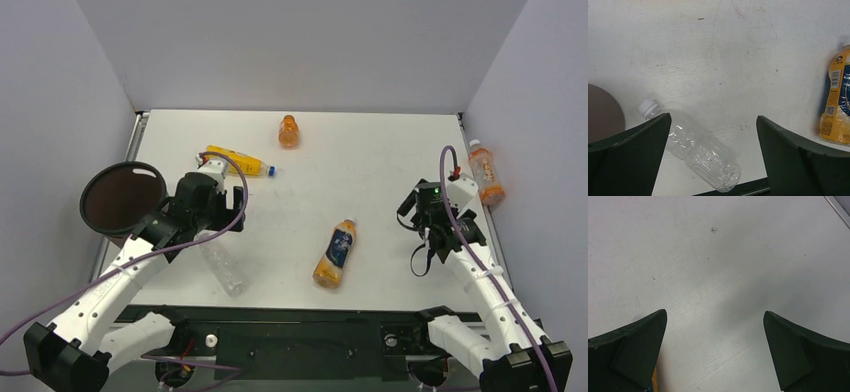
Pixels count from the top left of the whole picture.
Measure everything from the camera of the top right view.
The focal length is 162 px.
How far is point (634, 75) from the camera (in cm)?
30.0
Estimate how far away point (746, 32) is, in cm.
32.2
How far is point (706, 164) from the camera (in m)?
0.321
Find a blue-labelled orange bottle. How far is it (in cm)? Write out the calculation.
Position in the image: (837, 106)
Opposite edges: (834, 59), (834, 141)
Span in pixels = 141 - 59 = 82 px
Actual span: about 16.5 cm
Distance = focal length * actual span / span in pixels = 162 * 16.5 / 82 = 32.6 cm
